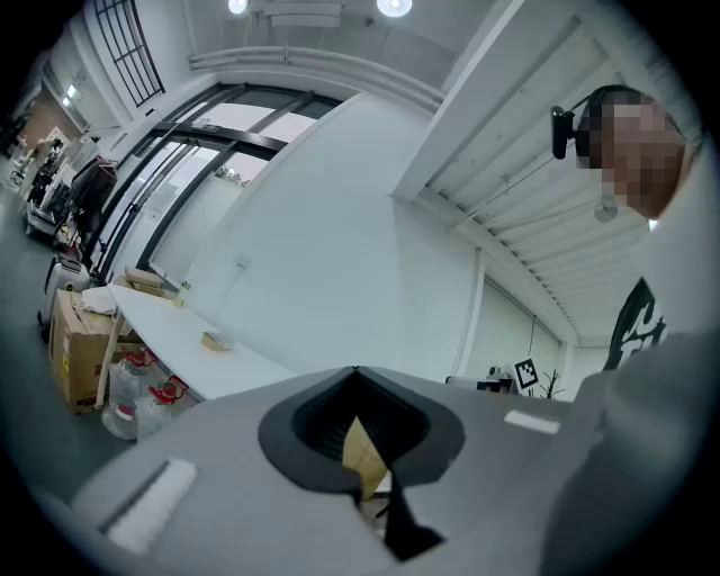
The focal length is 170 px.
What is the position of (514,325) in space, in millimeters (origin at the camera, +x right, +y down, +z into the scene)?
(2161, 551, 1847)

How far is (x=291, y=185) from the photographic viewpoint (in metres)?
1.261

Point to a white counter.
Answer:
(158, 316)

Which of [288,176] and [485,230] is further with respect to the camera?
[485,230]

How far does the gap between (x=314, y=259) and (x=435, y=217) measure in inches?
49.07

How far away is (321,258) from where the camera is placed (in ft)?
3.947

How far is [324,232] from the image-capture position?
1.247 m

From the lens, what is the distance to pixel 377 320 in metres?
1.216

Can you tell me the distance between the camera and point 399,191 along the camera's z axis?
4.566ft

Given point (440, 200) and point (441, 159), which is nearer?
point (441, 159)

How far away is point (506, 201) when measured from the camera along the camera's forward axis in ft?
3.870

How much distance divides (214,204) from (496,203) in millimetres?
2868

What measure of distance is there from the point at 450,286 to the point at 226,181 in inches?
104.89

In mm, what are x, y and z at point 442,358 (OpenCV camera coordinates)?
(704, 611, 1289)

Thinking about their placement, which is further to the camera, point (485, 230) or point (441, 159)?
point (485, 230)

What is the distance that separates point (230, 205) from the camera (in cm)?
144.0

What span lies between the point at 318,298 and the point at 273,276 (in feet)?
1.157

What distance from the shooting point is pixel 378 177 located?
1.478 metres
